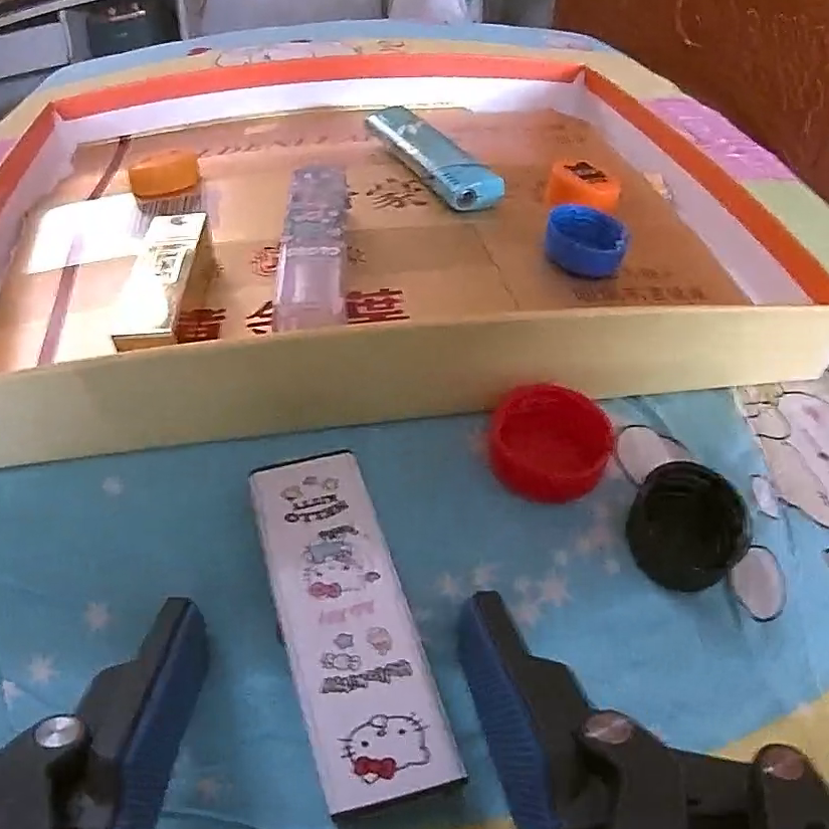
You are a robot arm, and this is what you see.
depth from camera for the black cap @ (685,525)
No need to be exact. Looks like 12 cm.
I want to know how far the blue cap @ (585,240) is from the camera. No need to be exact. Its depth is about 20 cm.
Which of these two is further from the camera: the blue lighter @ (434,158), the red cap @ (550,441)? My answer is the blue lighter.
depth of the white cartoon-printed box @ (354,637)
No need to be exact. Looks like 11 cm.
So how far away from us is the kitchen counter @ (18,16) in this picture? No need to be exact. It's about 116 cm away.
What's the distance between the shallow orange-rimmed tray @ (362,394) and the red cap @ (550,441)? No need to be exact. Roughly 5 cm.
